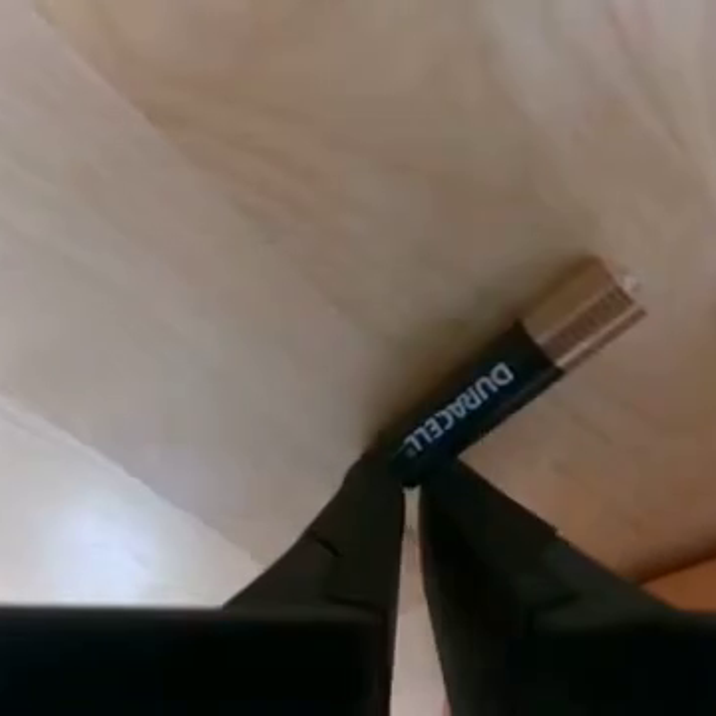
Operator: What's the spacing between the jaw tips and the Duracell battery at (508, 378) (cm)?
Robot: 4.0 cm
